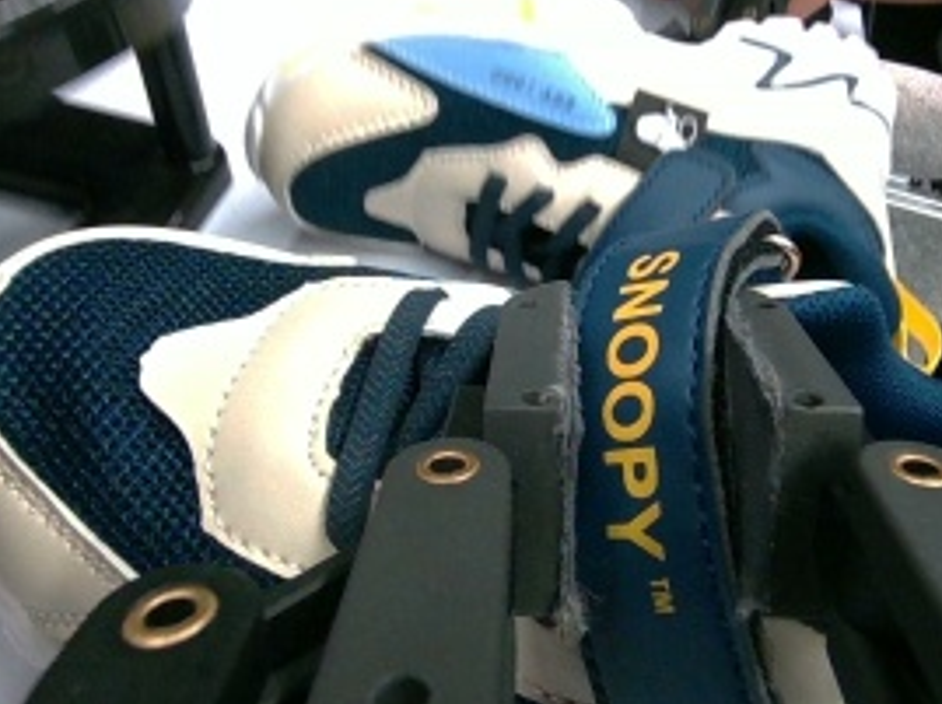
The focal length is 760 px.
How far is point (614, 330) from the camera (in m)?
0.10
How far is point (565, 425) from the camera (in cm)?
7.9
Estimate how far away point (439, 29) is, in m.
0.21
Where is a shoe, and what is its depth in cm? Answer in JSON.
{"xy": [463, 131], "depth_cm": 21.6}
